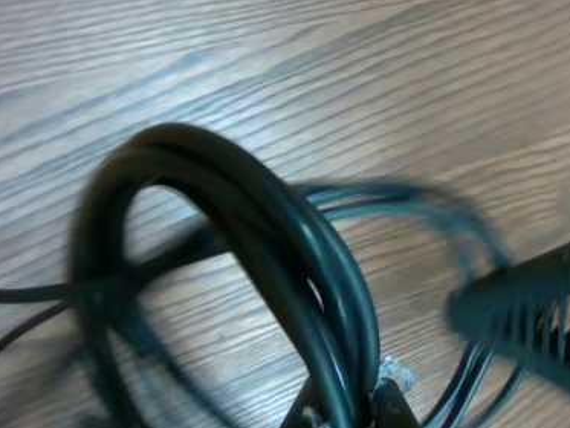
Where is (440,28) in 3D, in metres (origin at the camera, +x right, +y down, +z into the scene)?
(0.113, -0.135, 0.350)

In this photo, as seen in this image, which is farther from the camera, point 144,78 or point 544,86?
point 544,86

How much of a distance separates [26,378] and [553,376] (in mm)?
259

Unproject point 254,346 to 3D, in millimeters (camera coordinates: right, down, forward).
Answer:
(-18, 81, 308)

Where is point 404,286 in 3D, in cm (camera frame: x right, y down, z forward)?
(8.3, 5.0, 33.4)

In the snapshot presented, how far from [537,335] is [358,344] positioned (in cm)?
9.8

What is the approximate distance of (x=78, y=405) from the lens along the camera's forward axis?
0.935ft

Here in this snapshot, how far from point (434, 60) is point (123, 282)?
0.253m

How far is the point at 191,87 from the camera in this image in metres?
0.307

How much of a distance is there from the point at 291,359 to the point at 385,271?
8.5cm

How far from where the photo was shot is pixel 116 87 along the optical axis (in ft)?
0.977

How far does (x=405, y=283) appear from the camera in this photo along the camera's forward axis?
13.17 inches

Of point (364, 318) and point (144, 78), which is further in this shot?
point (144, 78)

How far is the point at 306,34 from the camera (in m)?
0.326

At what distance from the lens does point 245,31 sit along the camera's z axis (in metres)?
0.316

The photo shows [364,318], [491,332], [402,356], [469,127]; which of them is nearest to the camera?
[364,318]

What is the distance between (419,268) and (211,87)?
7.08 inches

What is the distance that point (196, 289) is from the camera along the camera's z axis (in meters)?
0.302

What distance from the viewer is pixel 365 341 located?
3.14 inches

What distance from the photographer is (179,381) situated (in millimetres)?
298

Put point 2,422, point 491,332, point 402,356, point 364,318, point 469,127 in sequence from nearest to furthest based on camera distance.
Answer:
point 364,318
point 491,332
point 2,422
point 402,356
point 469,127

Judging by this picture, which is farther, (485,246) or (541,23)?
(541,23)

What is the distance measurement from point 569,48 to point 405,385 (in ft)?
0.985
